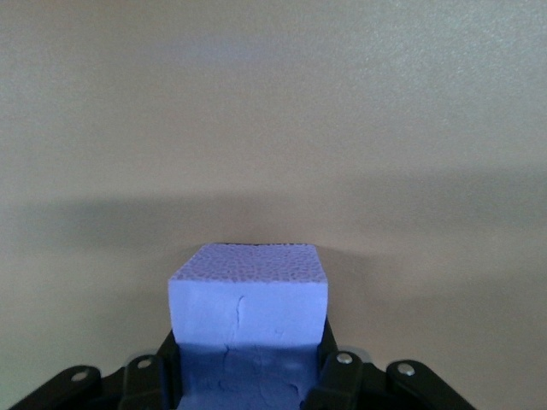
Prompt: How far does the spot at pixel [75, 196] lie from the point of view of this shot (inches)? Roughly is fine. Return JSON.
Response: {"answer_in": 7}

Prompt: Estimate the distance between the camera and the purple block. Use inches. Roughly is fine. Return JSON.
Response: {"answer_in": 5}

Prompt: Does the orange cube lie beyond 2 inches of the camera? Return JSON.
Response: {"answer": null}

